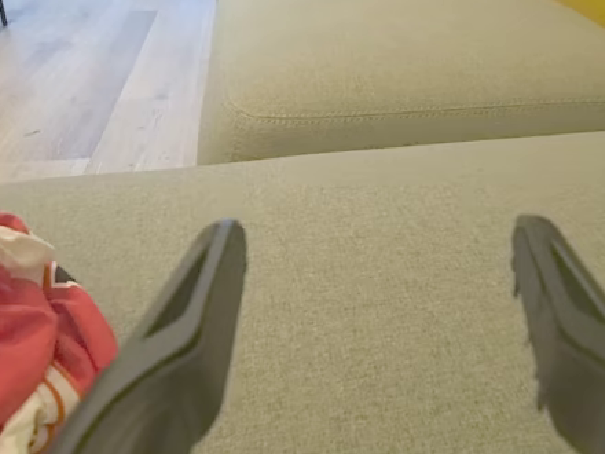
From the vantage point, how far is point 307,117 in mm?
694

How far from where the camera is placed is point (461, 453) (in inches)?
10.22

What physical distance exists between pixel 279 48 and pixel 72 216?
0.439 metres

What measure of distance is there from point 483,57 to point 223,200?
17.05 inches

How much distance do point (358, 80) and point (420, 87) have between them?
68 millimetres

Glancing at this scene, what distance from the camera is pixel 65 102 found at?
1691 mm

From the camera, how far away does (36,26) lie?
90.84 inches

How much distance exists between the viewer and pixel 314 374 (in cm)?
29.9

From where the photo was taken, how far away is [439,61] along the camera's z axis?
0.743m

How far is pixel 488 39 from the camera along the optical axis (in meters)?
0.805

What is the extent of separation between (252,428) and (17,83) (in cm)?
176.6

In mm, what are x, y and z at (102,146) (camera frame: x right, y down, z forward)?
(-419, -173, 1469)

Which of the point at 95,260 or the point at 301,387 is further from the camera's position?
the point at 95,260

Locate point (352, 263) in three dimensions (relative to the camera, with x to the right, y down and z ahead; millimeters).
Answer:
(28, 19, 367)

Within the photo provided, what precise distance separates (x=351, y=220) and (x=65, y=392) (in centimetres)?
19.8

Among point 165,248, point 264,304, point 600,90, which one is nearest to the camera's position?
point 264,304

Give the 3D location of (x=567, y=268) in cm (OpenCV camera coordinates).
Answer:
(3.7, 0.6, 9.1)

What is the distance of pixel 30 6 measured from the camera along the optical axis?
2.547 meters

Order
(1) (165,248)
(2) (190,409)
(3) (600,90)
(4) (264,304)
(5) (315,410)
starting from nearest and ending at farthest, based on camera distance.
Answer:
(2) (190,409) → (5) (315,410) → (4) (264,304) → (1) (165,248) → (3) (600,90)

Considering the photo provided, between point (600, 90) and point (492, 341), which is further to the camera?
point (600, 90)

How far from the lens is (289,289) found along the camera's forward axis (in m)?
0.352

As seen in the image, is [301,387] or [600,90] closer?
[301,387]

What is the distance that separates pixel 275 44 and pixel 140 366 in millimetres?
775
